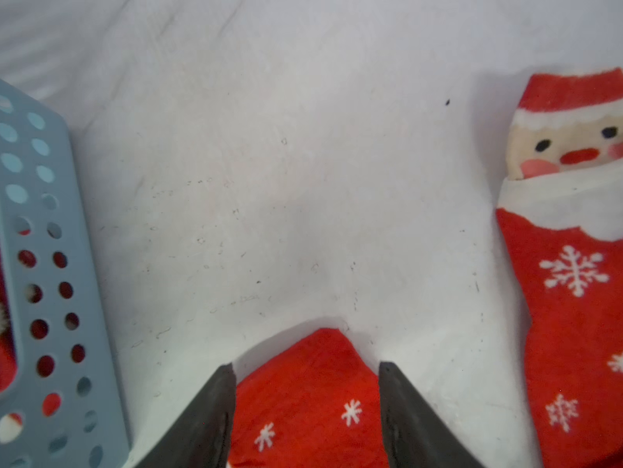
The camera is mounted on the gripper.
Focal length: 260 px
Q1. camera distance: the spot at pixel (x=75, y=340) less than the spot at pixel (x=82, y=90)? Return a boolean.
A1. True

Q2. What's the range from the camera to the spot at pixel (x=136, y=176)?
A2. 15.7 centimetres

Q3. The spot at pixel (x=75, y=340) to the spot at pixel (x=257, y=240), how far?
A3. 9.6 centimetres

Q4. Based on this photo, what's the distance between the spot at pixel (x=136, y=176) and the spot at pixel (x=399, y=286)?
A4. 16.7 centimetres

